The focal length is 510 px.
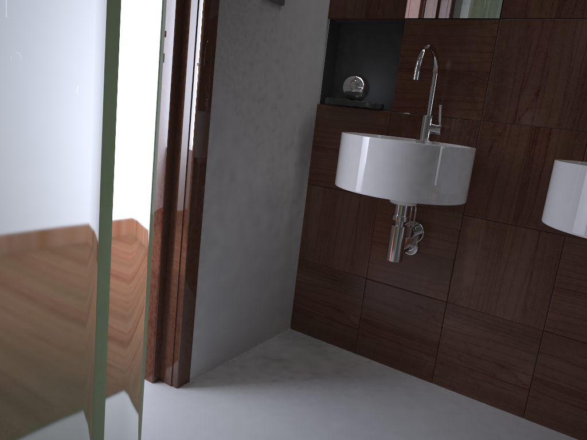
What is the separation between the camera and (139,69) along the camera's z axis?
0.37 meters

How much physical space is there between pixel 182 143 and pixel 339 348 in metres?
1.07

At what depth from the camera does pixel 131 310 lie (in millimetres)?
410

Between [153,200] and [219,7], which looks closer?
[153,200]

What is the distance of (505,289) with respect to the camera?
1687 mm

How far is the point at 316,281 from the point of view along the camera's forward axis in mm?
2092

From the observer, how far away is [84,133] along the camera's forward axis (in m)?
0.34

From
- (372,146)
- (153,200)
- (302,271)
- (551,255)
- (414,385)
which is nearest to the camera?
(153,200)

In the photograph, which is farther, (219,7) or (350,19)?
(350,19)

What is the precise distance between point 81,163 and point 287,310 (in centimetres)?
185

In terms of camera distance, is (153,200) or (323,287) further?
(323,287)

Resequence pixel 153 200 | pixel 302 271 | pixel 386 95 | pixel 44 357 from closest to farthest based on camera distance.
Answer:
pixel 44 357, pixel 153 200, pixel 386 95, pixel 302 271

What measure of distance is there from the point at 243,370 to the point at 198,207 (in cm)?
64

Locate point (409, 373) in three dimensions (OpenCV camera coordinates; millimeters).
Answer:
(434, 577, 1911)

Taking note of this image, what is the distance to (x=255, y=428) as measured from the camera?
148cm

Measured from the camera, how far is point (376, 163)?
1443 mm

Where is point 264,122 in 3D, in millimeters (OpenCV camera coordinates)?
(-99, -332, 1738)

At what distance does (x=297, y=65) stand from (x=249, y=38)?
285 mm

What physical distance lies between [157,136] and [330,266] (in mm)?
1690

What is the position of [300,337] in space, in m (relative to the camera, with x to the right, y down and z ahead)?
(0.03, 0.49, 2.12)

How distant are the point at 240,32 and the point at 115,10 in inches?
50.2

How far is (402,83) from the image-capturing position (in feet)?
5.90

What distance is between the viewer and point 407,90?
179 centimetres
